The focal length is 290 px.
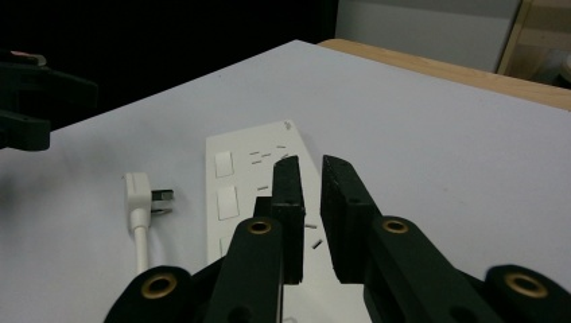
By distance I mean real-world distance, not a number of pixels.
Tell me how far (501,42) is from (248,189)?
1.343 meters

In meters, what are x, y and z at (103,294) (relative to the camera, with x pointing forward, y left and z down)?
(0.189, 0.118, 0.086)

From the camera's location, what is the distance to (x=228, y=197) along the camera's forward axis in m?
0.206

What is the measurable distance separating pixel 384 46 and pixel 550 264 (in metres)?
1.419

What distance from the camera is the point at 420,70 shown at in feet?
1.384

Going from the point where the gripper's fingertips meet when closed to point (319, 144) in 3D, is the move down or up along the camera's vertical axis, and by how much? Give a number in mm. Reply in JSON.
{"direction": "up", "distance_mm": 23}

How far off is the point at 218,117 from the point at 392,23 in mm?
1277

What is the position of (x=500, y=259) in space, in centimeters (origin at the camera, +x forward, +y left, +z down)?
(17.5, -12.9, 5.9)

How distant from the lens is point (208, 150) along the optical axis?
0.845ft

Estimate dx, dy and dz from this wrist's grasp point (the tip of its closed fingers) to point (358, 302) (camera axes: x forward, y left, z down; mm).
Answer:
(30, -27, 62)

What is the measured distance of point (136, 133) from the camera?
0.341m

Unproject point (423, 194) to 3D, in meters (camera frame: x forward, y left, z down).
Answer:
(0.221, -0.105, 0.025)

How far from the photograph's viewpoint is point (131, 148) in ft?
1.047

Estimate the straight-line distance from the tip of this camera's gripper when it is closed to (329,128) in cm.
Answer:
19.9

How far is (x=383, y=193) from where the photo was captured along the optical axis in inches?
8.92

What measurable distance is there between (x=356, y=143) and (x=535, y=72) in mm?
1708

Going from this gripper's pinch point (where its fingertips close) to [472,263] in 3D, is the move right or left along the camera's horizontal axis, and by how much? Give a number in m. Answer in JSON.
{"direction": "right", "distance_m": 0.104}

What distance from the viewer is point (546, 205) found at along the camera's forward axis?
0.657 feet

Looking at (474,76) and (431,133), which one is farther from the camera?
(474,76)

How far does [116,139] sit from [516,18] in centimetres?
136.3

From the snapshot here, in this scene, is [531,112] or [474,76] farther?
[474,76]

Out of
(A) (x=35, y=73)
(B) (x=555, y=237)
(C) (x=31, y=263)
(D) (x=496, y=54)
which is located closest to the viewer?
(B) (x=555, y=237)

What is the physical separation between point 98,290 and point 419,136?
0.936ft

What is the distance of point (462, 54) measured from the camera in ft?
4.010

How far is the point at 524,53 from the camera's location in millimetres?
1214

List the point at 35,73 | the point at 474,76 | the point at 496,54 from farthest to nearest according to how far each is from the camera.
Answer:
the point at 496,54 → the point at 474,76 → the point at 35,73

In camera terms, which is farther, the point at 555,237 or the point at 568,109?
the point at 568,109
